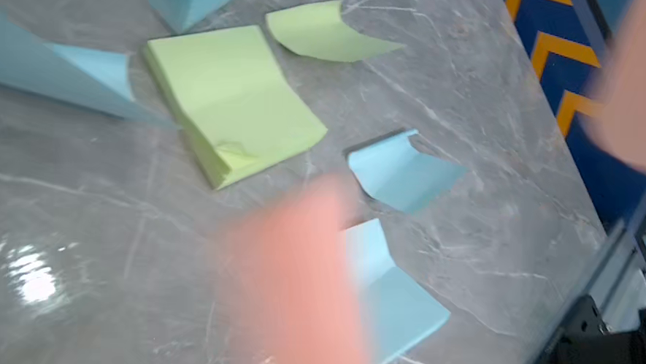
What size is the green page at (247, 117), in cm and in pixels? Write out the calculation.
Actual span: about 7.8 cm
Edge pixels: (204, 33), (272, 164)
Apparent span = sqrt((272 - 204)^2 + (164 - 33)^2) = 148 px
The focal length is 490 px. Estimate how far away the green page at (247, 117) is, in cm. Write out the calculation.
Depth = focal length * actual span / apparent span = 490 * 7.8 / 148 = 25.8 cm
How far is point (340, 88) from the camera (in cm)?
34.8
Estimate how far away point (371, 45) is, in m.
0.382
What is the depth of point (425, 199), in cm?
37.4
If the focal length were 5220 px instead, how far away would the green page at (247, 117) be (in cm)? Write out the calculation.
Depth = focal length * actual span / apparent span = 5220 * 7.8 / 148 = 275.1 cm
